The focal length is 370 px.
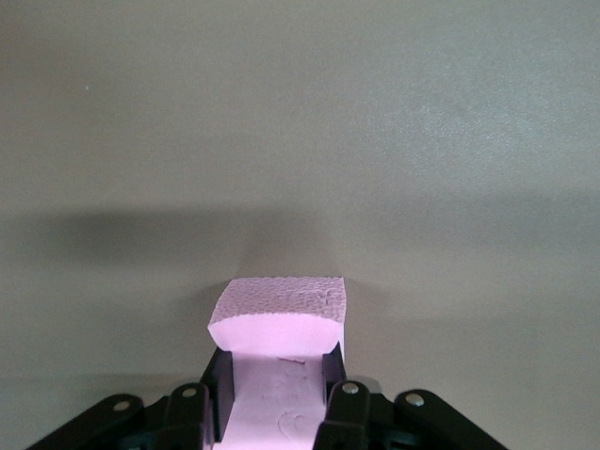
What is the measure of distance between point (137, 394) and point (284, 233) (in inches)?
5.01

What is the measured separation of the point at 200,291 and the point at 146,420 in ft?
0.307

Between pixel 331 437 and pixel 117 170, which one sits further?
pixel 117 170

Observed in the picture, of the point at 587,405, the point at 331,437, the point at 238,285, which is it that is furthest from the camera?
the point at 587,405

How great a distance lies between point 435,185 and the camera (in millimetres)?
187

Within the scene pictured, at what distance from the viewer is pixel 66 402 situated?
0.692 feet

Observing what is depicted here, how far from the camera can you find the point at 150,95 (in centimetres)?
18.8

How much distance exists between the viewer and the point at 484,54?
0.582 feet

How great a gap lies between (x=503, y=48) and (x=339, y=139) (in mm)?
91

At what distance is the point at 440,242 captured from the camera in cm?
19.1

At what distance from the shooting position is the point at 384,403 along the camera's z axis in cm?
11.6

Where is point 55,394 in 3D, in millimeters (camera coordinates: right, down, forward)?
(-143, 99, 211)

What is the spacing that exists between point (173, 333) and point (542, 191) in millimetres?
211

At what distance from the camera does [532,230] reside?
0.616 feet

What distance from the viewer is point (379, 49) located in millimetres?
180

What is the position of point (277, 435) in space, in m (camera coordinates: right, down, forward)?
(-0.008, 0.079, 0.135)

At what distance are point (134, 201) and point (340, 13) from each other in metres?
0.143

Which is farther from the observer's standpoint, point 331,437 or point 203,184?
point 203,184

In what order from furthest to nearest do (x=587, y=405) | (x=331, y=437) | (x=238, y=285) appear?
(x=587, y=405), (x=238, y=285), (x=331, y=437)

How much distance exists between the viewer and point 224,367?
136mm

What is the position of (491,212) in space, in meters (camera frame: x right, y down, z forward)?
(0.099, -0.007, 0.187)

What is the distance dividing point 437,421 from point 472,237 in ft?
0.380
